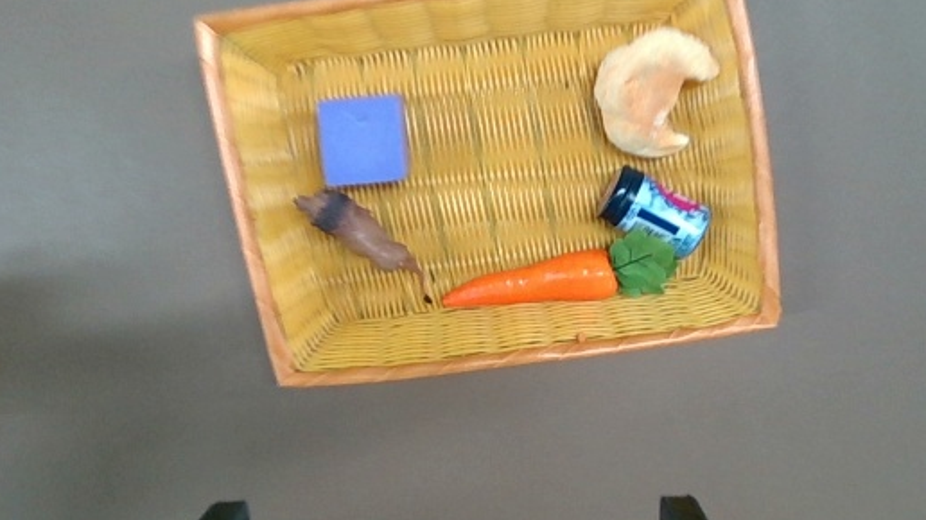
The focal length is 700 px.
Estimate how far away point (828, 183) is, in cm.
57.2
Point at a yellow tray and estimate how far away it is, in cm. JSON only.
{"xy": [490, 56], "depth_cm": 55.7}
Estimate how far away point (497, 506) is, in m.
0.609
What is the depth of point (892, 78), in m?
0.561
